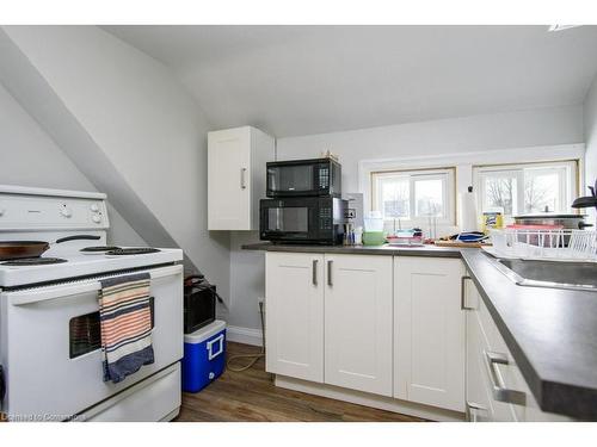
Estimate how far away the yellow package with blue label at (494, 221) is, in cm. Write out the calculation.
Opposite edges: (483, 221), (503, 221)
Actual size ≈ 14.2 cm
Apparent size = 503 - 483 = 20 px
Focal length ≈ 300 px
Depth = focal length * actual size / apparent size = 300 * 14.2 / 20 = 213.0 cm
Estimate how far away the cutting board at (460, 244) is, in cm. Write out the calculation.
Opposite edges: (434, 242), (486, 245)
Actual size ≈ 31.1 cm
Apparent size = sqrt((486 - 434)^2 + (245 - 242)^2) = 52 px
Depth = focal length * actual size / apparent size = 300 * 31.1 / 52 = 179.4 cm
